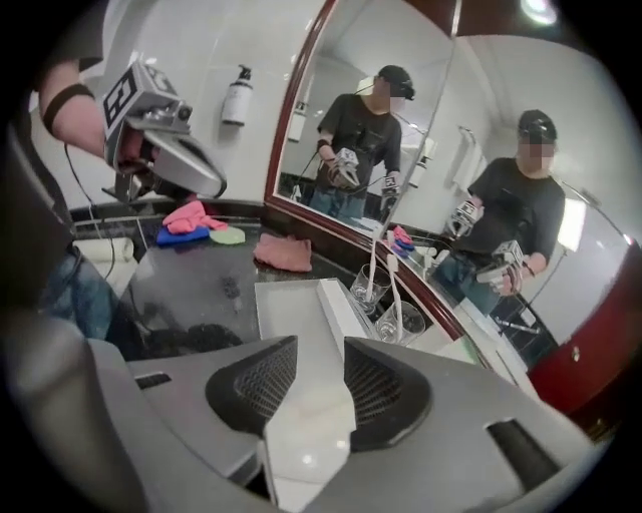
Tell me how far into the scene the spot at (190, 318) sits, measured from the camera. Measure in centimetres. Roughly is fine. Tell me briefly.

From the lens, the spot at (190, 318) is about 21 centimetres away.

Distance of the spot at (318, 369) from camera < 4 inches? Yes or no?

No.

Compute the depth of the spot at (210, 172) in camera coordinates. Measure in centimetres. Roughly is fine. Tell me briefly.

The z-distance from the camera to the spot at (210, 172) is 12 centimetres.

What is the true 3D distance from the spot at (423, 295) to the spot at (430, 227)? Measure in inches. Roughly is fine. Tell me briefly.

Measured point to point, the spot at (423, 295) and the spot at (430, 227) are 42 inches apart.

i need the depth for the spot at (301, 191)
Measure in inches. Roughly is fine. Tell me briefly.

Looking through the camera, the spot at (301, 191) is about 17 inches away.

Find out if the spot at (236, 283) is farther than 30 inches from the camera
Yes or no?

No.

